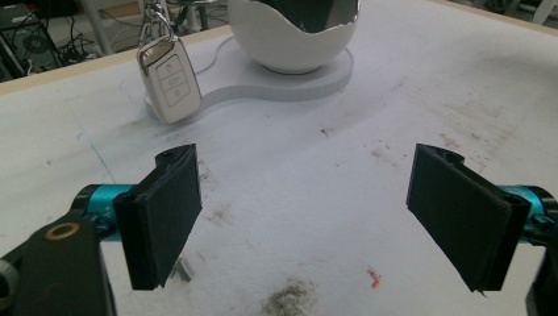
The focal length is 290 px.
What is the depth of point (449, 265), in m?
0.175
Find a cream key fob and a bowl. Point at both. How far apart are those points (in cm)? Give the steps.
Cream key fob: pixel (165, 66), depth ≈ 22.7 cm
Bowl: pixel (294, 33), depth ≈ 25.2 cm
Difference across the image ≈ 11.1 cm
Depth difference = 25.2 - 22.7 = 2.5 cm
Total distance = √(difference across the image² + depth difference²) = √(11.1² + 2.5²) = 11.4 cm
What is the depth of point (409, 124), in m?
0.278
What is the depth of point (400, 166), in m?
0.236
